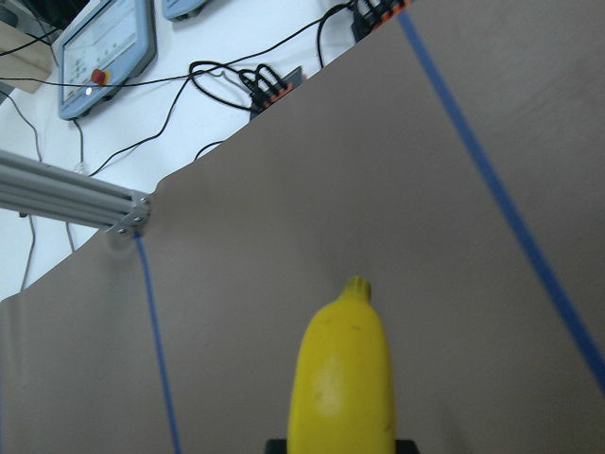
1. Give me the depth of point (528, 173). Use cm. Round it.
32 centimeters
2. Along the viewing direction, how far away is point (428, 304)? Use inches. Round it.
13 inches
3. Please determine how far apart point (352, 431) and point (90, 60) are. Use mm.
975 millimeters
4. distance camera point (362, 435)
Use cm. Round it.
13 centimeters
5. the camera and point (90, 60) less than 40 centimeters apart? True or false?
false
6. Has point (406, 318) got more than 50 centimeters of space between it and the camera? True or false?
false
